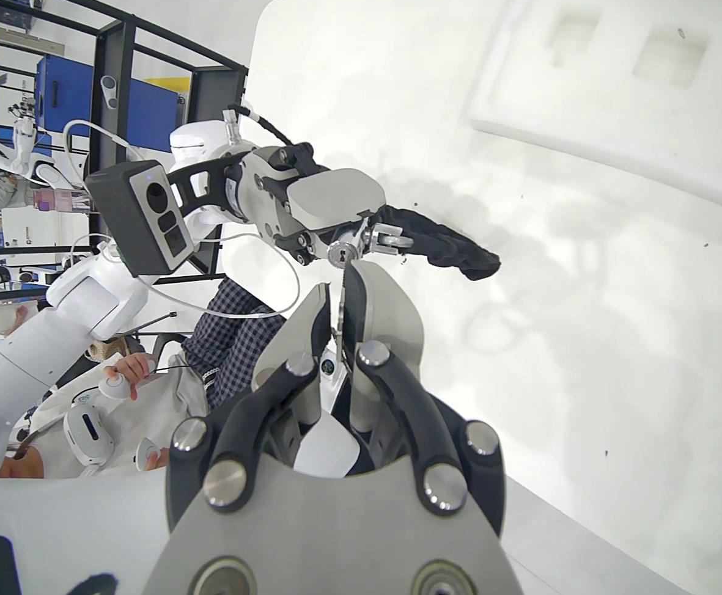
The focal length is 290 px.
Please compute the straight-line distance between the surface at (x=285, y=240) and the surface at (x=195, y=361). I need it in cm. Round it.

about 88 cm

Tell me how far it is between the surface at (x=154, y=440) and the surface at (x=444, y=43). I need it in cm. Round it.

about 103 cm

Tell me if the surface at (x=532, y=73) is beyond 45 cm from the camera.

no

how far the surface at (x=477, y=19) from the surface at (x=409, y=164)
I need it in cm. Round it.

about 19 cm

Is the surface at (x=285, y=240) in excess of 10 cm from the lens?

yes

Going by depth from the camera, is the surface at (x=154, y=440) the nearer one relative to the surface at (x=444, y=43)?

no

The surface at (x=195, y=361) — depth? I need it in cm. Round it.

about 91 cm

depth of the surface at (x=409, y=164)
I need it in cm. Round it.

about 41 cm

